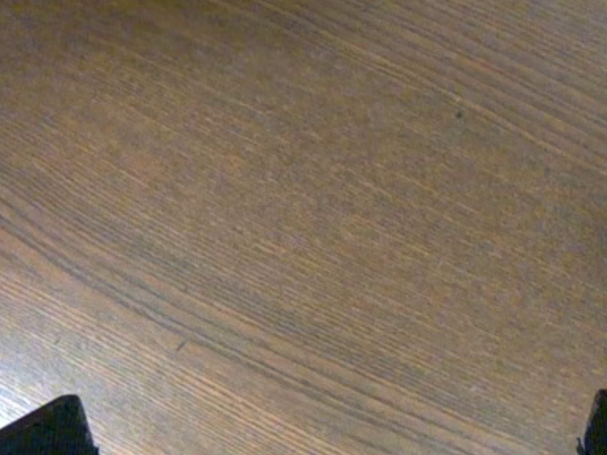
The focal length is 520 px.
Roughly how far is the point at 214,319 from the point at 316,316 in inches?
2.00

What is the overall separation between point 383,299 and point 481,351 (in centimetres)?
5.3

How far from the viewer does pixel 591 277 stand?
0.782 ft

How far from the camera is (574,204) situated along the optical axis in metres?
0.24

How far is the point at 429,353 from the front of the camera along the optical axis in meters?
0.24

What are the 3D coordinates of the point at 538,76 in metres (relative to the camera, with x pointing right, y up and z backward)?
(0.121, 0.077, -0.256)

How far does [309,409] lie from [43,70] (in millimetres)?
226

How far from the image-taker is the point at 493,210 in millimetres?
248

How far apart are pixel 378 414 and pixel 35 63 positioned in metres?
0.26

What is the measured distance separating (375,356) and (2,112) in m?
0.23

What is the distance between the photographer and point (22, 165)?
0.918 ft

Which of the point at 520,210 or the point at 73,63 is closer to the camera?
the point at 520,210

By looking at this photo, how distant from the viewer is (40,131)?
0.28m

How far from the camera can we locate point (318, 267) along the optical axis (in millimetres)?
254

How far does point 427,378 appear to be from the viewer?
0.24 meters

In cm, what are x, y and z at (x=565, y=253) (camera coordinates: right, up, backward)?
(12.8, -1.3, -24.1)

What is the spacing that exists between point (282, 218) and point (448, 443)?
0.14m

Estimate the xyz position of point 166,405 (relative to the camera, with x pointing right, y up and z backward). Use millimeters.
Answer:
(-66, -87, -253)

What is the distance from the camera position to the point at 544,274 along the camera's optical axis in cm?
24.1

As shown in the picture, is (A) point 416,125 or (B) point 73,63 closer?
(A) point 416,125
